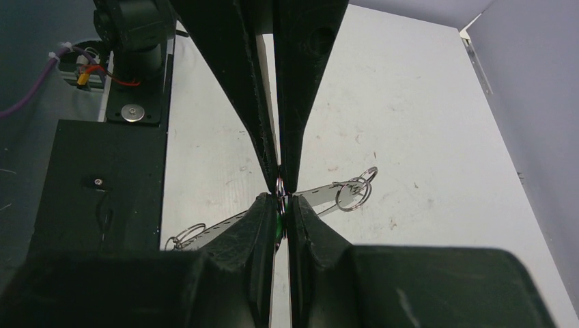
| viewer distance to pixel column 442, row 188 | 54.9 cm |
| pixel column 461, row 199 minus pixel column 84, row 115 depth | 15.4 cm |
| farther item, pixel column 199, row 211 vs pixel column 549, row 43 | pixel column 549, row 43 |
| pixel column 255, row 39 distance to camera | 9.3 cm |
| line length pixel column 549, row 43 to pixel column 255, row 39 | 81.4 cm |
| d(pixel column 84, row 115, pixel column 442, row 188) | 59.5 cm |
